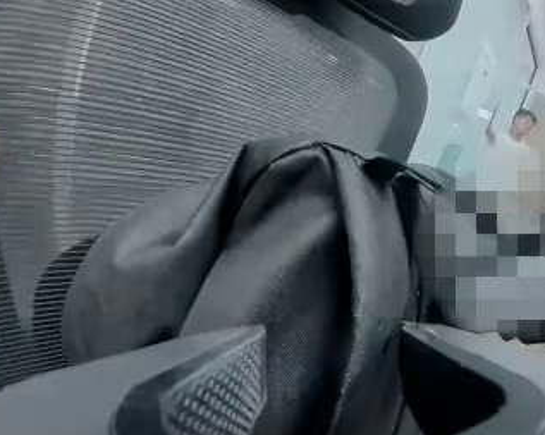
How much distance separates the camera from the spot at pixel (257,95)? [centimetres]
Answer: 23.7
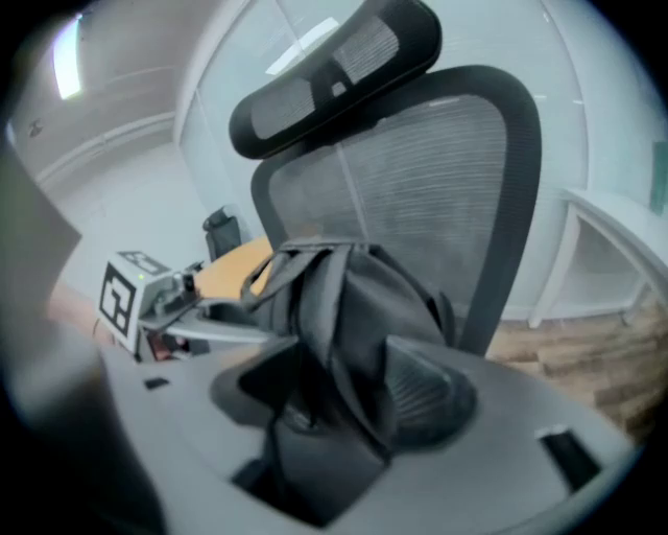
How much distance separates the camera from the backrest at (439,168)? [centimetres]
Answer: 15.9
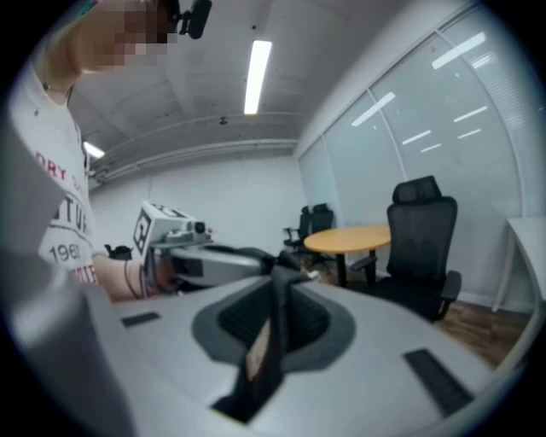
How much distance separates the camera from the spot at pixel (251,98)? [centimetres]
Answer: 144.1
